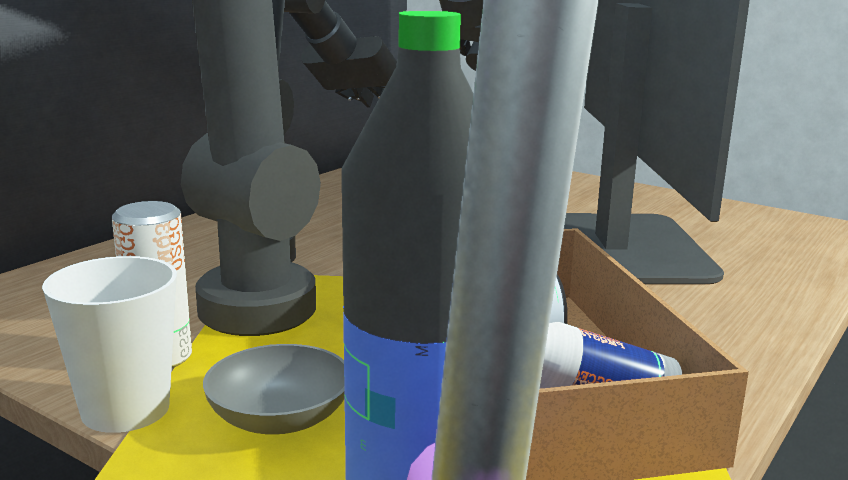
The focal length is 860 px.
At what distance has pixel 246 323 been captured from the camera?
2.545 ft

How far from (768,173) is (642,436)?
3108 millimetres

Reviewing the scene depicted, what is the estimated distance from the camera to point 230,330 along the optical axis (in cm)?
78.0

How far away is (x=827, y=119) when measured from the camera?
328.5cm

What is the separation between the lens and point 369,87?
1186 millimetres

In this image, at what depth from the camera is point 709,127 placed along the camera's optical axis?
74.9 cm

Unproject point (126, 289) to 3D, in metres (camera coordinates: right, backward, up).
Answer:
(-0.230, -0.670, -0.038)

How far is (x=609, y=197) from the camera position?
3.215 feet

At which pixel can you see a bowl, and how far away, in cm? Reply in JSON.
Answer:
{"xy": [276, 387], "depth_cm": 68.6}

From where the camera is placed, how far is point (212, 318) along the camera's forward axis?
785 millimetres

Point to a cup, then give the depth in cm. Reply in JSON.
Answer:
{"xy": [116, 338], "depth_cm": 59.7}

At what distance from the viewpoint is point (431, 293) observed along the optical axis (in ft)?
1.39

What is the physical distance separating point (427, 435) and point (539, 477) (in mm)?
152

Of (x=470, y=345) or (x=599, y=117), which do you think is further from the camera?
(x=599, y=117)

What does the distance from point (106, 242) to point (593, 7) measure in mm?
831

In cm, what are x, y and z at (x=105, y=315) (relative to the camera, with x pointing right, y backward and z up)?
(-21.6, -58.7, -5.1)

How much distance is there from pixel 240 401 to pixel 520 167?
41.6 cm

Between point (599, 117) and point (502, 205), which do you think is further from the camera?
point (599, 117)

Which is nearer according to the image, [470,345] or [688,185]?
[470,345]
